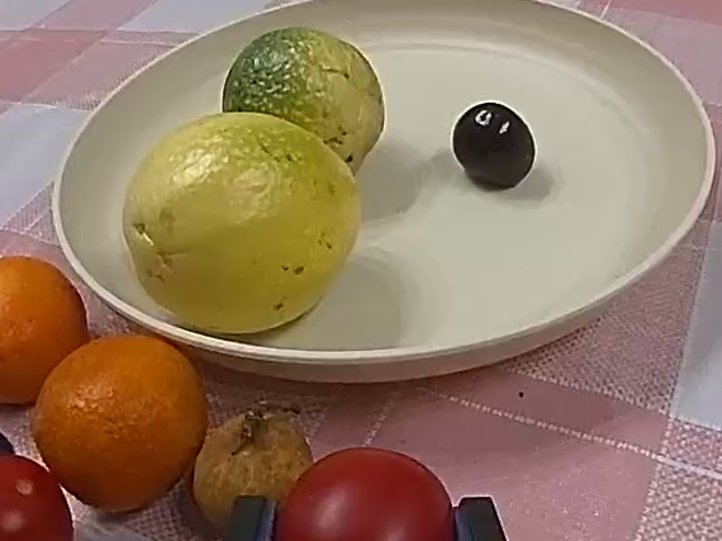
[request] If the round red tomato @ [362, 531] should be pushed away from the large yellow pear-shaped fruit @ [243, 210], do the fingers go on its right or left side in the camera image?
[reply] Left
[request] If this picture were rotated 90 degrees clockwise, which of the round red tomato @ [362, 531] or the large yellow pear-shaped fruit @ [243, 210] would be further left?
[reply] The round red tomato
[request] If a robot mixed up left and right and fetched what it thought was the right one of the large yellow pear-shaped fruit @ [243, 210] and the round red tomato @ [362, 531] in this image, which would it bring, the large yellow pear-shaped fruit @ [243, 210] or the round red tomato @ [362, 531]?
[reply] The large yellow pear-shaped fruit
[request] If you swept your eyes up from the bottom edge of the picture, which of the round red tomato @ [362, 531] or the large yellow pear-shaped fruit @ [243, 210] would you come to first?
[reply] The round red tomato
